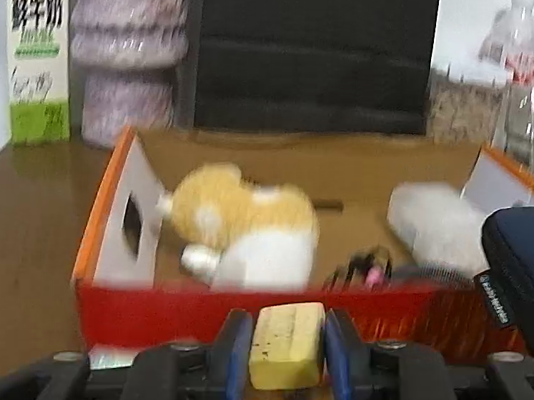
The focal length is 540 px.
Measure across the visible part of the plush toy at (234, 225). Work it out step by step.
Physical span ≈ 10.1 cm
Edges: (171, 223), (317, 229)
Apparent span = √((317 - 171)² + (229 - 223)²) = 146 px
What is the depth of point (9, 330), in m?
0.295
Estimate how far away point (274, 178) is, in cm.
47.9
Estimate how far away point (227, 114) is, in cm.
58.5
